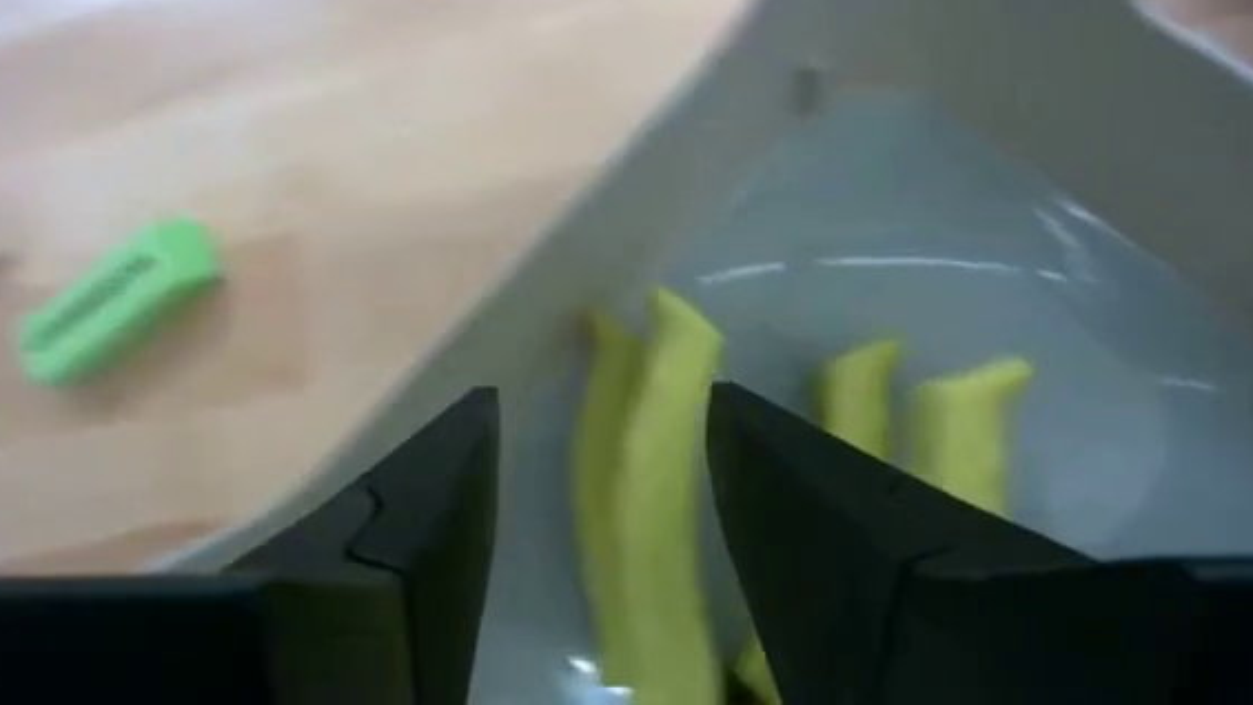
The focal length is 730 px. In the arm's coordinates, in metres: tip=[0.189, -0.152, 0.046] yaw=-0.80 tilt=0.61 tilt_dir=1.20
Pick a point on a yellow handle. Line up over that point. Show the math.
Yellow handle: at (653, 471)
Spot straight below the gripper: (644, 430)
Error right in the picture ≈ 0.001 m
Error up in the picture ≈ -0.008 m
Picture right, in the arm's axes = (cos(yaw), sin(yaw)) = (cos(-0.80), sin(-0.80)) = (0.697, -0.717)
Picture up, in the arm's axes = (-sin(yaw), cos(yaw)) = (0.717, 0.697)
Move = error right * picture right + error up * picture up = 0.001 * (0.697, -0.717) + (-0.008) * (0.717, 0.697) = (-0.005, -0.006) m
New position = tip + move = (0.189, -0.152) + (-0.005, -0.006) = (0.184, -0.158) m
Distance to move = sqrt((-0.005)^2 + (-0.006)^2) = 0.008 m
Lined up before the move (within 0.02 m)? 0.008 < 0.02, so yes
